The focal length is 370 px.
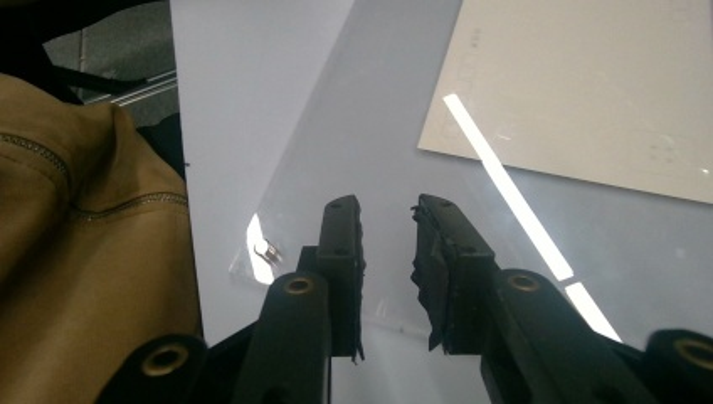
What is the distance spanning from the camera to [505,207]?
17.1 cm

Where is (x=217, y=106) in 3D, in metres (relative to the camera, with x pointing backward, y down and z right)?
(-0.227, -0.059, -0.086)

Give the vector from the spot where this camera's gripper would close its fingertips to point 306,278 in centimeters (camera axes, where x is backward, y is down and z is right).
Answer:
(4.0, 0.9, -1.9)

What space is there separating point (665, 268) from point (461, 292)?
129 millimetres

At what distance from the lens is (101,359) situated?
162 millimetres

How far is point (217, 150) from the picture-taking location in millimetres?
210

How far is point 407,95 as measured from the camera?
0.211 metres

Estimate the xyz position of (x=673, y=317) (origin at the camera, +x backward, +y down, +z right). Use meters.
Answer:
(-0.141, 0.045, 0.124)

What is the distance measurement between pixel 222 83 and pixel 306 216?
11.6 centimetres

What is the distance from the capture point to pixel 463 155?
0.615 feet

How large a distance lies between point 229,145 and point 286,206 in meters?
0.056

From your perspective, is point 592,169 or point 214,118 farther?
point 214,118

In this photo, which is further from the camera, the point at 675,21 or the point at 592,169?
the point at 675,21

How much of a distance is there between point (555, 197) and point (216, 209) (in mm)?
168

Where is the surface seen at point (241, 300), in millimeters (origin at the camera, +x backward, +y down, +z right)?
(-168, 45, -53)

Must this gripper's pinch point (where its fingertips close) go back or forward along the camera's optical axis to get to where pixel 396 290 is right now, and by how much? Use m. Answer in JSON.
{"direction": "forward", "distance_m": 0.048}

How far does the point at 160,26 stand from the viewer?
1226mm

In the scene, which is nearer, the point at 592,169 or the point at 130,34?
the point at 592,169

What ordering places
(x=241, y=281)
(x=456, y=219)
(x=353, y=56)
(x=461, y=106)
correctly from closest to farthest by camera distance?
1. (x=456, y=219)
2. (x=241, y=281)
3. (x=461, y=106)
4. (x=353, y=56)

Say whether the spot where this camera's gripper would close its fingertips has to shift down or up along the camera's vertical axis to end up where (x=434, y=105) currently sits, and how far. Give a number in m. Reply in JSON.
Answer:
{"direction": "up", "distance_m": 0.061}

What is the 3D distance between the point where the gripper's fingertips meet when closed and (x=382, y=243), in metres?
0.061

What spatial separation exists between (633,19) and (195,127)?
0.879 feet

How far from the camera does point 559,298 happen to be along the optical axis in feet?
0.213

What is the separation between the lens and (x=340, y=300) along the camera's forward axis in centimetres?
7.7

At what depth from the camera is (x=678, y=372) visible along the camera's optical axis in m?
0.052

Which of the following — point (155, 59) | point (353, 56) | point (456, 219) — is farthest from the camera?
point (155, 59)

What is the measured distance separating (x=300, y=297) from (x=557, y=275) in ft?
0.428
